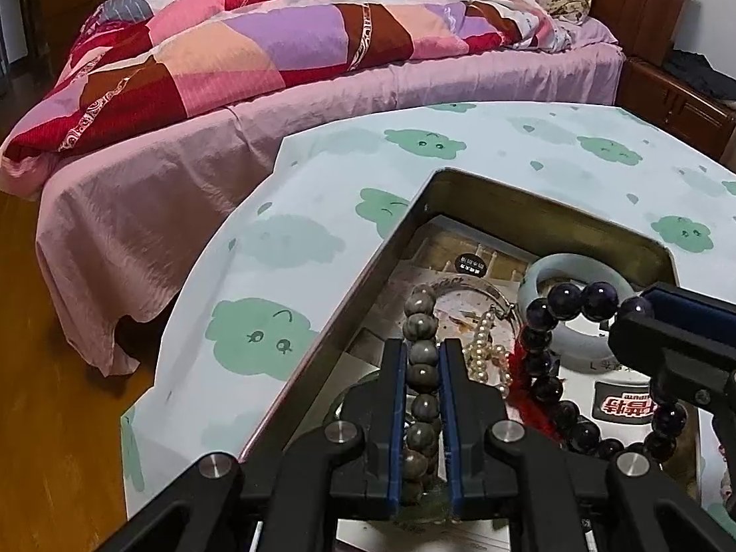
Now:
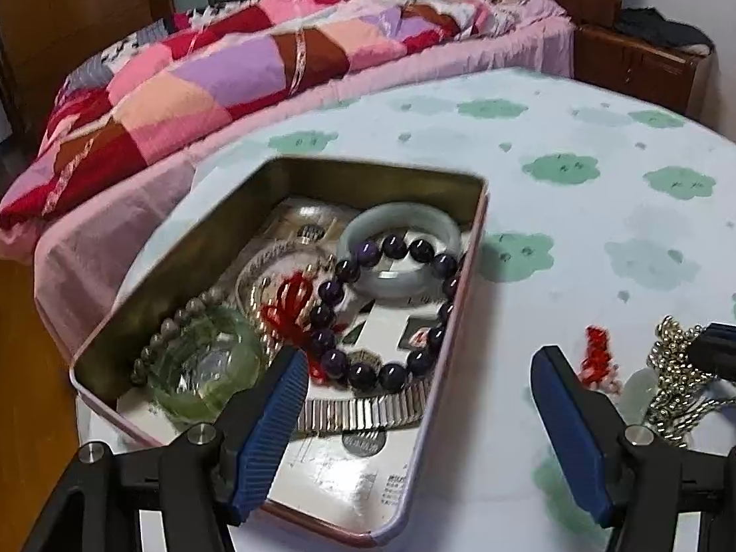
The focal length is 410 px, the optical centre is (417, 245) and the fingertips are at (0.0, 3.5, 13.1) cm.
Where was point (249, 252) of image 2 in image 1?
[401, 279]
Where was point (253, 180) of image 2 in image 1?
[424, 194]
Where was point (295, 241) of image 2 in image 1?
[456, 273]
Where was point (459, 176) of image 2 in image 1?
[635, 237]
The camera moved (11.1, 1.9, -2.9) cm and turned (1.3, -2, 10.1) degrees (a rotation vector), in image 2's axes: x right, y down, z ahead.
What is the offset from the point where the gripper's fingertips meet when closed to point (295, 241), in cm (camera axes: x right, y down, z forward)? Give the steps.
Match in image 1: (456, 273)
Lens distortion: small
Corrected for the turn = (456, 273) rotated by (-1.3, 2, -10.1) degrees = (476, 274)
Disparity in x = 476 − 295 = 181 px
Pixels from centre = 476 − 417 = 59 px
Depth = (focal length × move right − pixels from centre × move ahead) / disparity = (410 × 11.1 − 59 × (-2.9)) / 181 = (4551 − (-171.1)) / 181 = 4722.1 / 181 = 26.1 cm
Right of the camera ≈ -8.0 cm
Down from the camera ≈ -0.3 cm
From the fingertips = (right, down, depth) − fingertips = (-8.0, -0.3, 26.1) − (0.0, 3.5, 13.1) = (-8.0, -3.8, 13.0) cm
Would the fingertips close on that exact spot? no
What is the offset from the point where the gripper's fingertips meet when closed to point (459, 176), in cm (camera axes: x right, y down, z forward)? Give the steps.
Match in image 1: (635, 237)
Lens distortion: too large to triangulate
Estimated depth ≈ 23.5 cm
Right of the camera = (x − centre x) × depth / focal length = (459 − 417) × 23.5 / 410 = 2.4 cm
Down from the camera = (y − centre y) × depth / focal length = (176 − 245) × 23.5 / 410 = -4.0 cm
From the fingertips = (right, down, depth) − fingertips = (2.4, -4.0, 23.5) − (0.0, 3.5, 13.1) = (2.4, -7.5, 10.4) cm
Would the fingertips close on that exact spot? no
